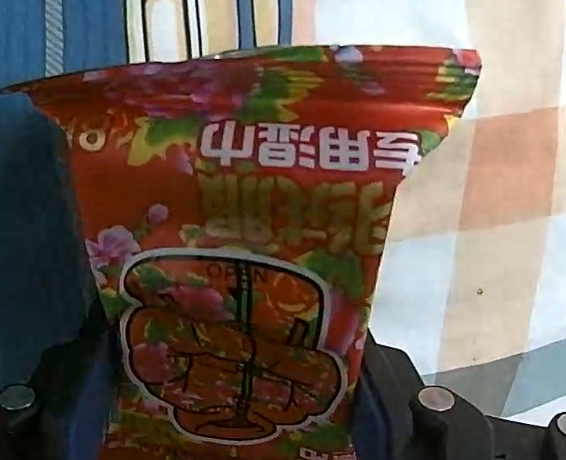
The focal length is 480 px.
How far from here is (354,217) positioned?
0.250ft

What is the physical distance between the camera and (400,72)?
0.07m

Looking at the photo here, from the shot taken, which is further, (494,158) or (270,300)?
(494,158)

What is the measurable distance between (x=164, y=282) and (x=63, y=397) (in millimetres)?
28

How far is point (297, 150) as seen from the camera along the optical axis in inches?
2.92

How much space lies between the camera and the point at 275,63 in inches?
2.76

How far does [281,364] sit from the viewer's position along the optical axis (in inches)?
3.52

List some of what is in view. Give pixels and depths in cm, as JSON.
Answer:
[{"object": "red flowered snack packet", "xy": [251, 196], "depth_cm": 7.6}]

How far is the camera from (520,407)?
14.0cm

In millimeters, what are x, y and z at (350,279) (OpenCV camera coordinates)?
(11, 8, 80)

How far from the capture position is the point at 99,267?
8.4cm

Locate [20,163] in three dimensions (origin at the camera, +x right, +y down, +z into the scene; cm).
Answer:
(-6.0, -1.4, 9.9)

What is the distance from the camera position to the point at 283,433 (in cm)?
9.8

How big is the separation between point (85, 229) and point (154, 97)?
2.7 cm

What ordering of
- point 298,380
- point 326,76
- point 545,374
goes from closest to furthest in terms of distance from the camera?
point 326,76 < point 298,380 < point 545,374

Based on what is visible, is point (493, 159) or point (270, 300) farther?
point (493, 159)

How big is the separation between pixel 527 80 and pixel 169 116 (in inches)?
3.38
